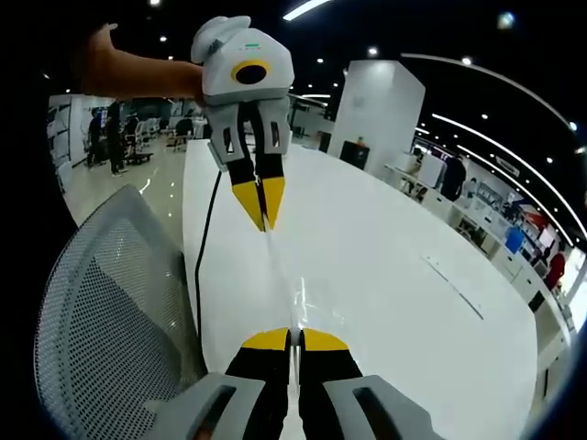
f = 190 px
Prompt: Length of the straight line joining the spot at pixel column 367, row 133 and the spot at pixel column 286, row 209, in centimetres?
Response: They're about 248.1 cm apart.

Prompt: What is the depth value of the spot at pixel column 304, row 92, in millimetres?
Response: Estimated at 4666 mm.

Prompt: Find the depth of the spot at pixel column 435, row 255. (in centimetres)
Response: About 52.0 cm.

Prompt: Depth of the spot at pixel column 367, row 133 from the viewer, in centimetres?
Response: Estimated at 231.8 cm.

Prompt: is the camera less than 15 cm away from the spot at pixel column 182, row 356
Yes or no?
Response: No.

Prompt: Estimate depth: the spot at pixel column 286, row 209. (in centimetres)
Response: Depth: 54.4 cm.

